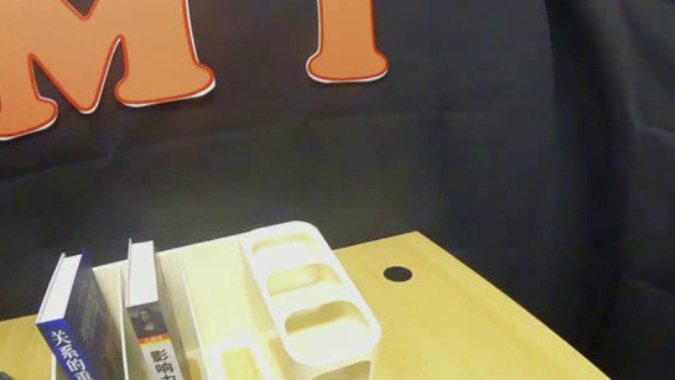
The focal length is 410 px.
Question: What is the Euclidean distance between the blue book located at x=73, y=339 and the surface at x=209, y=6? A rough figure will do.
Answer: 52 centimetres

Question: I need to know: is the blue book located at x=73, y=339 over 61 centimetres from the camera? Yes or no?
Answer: No

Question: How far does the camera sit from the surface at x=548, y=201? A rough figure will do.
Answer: 96 centimetres

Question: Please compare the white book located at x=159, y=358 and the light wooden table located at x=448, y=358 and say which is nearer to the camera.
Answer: The white book

